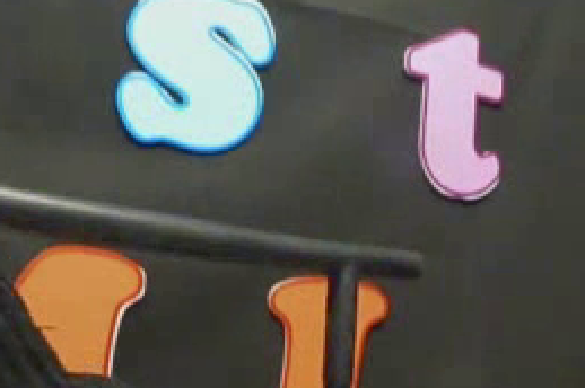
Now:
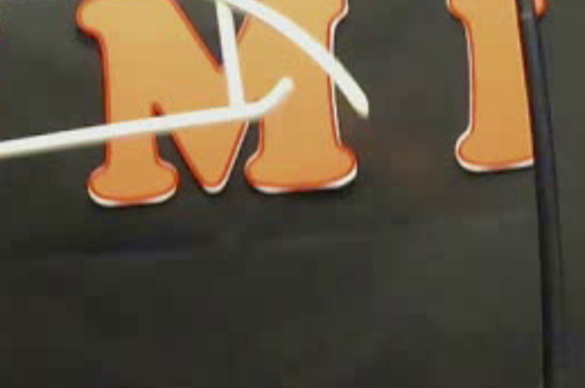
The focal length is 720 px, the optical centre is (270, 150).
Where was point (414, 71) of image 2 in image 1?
[209, 372]
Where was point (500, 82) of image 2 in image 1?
out of view
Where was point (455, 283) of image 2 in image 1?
out of view
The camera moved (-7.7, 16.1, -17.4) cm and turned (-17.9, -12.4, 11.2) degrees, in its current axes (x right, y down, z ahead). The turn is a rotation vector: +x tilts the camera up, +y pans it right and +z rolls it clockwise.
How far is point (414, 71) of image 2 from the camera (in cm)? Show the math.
Same point in image 1: (209, 372)
Lens distortion: too large to triangulate
Estimated depth ≈ 105.8 cm
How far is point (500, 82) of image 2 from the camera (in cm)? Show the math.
Same point in image 1: out of view, so can't triangulate
Estimated depth ≈ 107.9 cm
